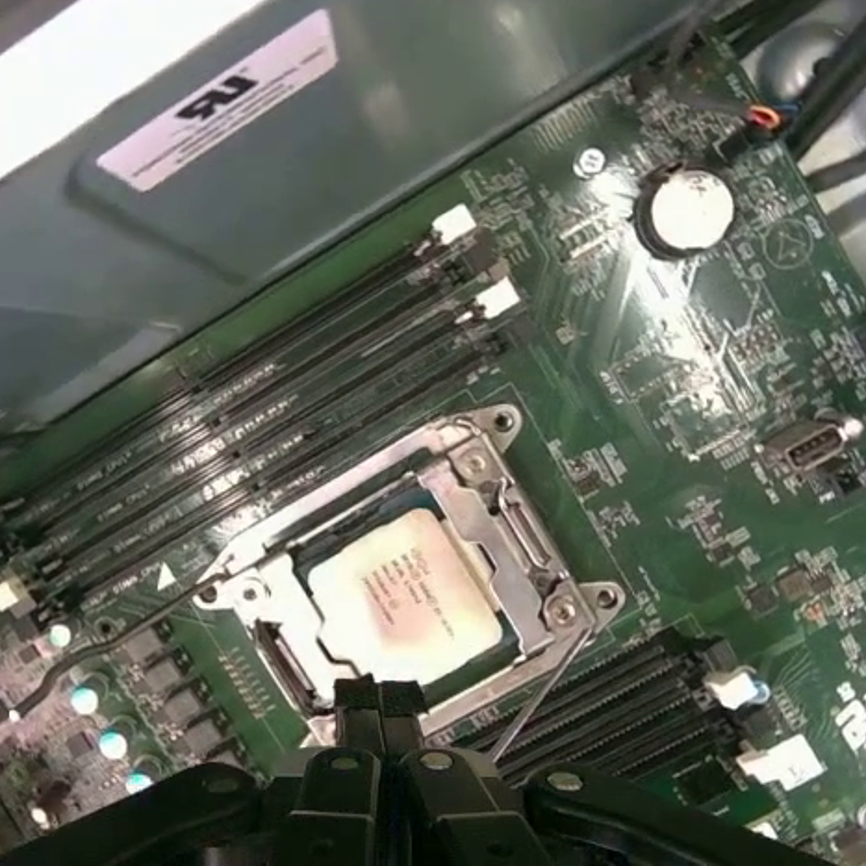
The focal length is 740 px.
As the camera sees it, on which side, right or left, is the cpu free to be touched without a sideways swipe also catching the thin metal lever?

left

If this photo were mirrored horizontally, which would appear on the left, the round coin battery at (x=687, y=206) or the thin metal lever?

the round coin battery

If a camera's view just spans the round coin battery at (x=687, y=206), would the cpu at that same distance fit inside it too?

no

False or true: the cpu is not larger than the round coin battery at (x=687, y=206) in real life?

false

Rotating the picture 90 degrees counterclockwise, which would sit farther left, the thin metal lever or the round coin battery at (x=687, y=206)?

the round coin battery

Suppose the picture is shown in a mirror. Does the round coin battery at (x=687, y=206) then appear on the left?

yes

